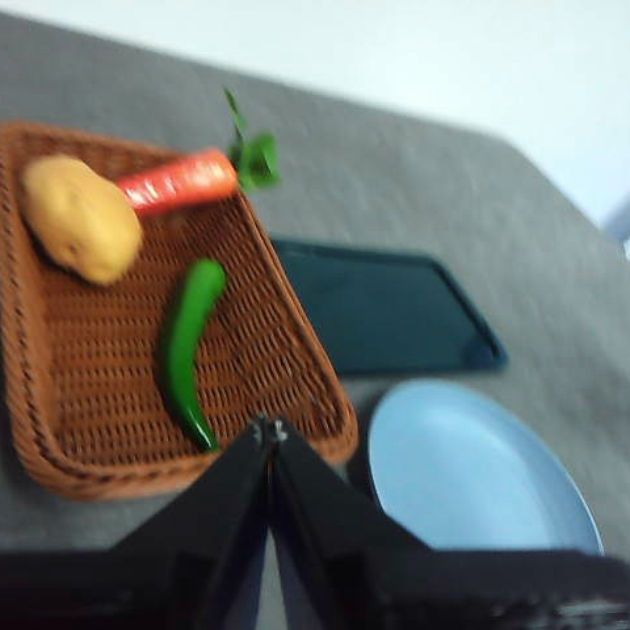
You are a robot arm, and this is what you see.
the yellow-brown fruit at (79, 218) left-right offset: left: 12.0cm
the carrot at (179, 184) left/right of gripper: left
the brown wicker basket at (64, 381) offset left or right: left: 12.2cm
the brown wicker basket at (64, 381) camera distance: 35.6cm
tool tip to the dark-green pepper at (184, 347): 25.8cm
